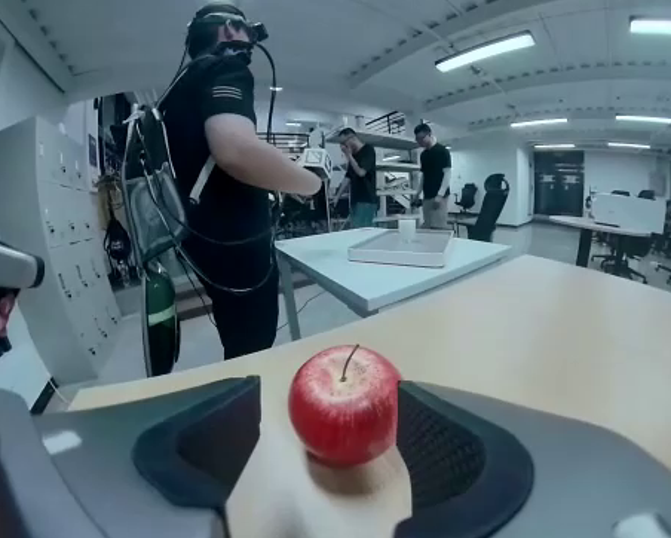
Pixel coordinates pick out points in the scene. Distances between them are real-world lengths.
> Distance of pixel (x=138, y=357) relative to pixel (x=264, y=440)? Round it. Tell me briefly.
Straight line: 7 ft.
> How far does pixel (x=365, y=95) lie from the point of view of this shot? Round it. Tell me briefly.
Looks like 10 ft.
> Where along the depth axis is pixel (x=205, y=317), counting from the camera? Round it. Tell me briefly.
About 7 ft.
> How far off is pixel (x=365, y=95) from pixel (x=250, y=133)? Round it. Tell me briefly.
I get 13 ft.
